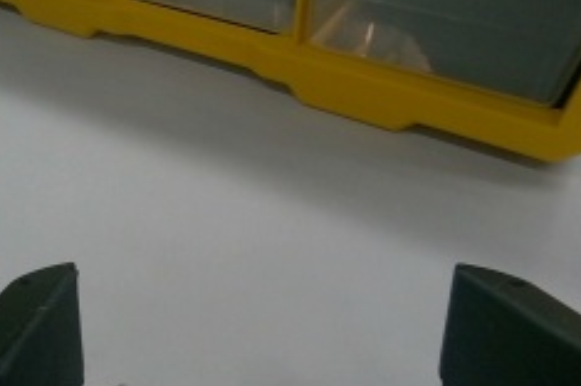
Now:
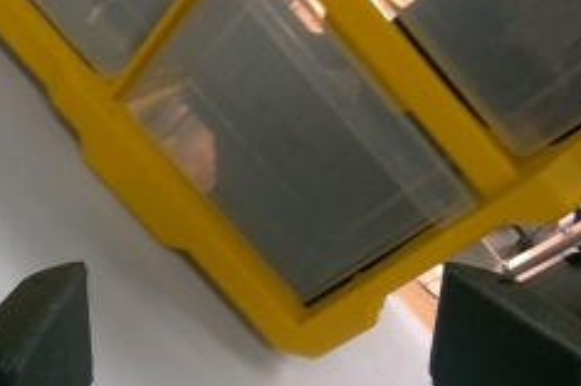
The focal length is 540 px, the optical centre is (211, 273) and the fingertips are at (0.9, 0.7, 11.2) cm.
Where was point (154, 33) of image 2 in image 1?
out of view
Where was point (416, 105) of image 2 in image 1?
out of view
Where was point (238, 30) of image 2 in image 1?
out of view
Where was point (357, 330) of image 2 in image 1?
out of view
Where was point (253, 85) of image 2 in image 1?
out of view
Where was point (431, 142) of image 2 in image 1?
out of view
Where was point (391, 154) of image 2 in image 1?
out of view
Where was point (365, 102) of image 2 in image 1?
out of view
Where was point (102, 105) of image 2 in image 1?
[294, 52]
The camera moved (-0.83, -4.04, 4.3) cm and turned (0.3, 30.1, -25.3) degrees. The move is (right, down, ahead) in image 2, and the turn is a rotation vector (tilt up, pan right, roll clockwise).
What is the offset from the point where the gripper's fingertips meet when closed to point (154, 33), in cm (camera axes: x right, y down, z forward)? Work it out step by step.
In image 1: out of view, so can't triangulate
Depth by eye ≈ 19.6 cm
Right of the camera = (x - centre x) × depth / focal length = (154 - 211) × 19.6 / 540 = -2.1 cm
Down from the camera = (y - centre y) × depth / focal length = (33 - 273) × 19.6 / 540 = -8.7 cm
From the fingertips = (right, down, depth) - fingertips = (-2.1, -8.7, 19.6) - (0.9, 0.7, 11.2) = (-3.0, -9.4, 8.4) cm
Between the fingers? no
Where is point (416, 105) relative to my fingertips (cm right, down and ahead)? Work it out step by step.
In image 1: out of view, so can't triangulate
Depth by eye ≈ 17.1 cm
Right of the camera = (x - centre x) × depth / focal length = (416 - 211) × 17.1 / 540 = 6.5 cm
Down from the camera = (y - centre y) × depth / focal length = (105 - 273) × 17.1 / 540 = -5.3 cm
From the fingertips = (right, down, depth) - fingertips = (6.5, -5.3, 17.1) - (0.9, 0.7, 11.2) = (5.6, -6.0, 5.9) cm
Between the fingers? no
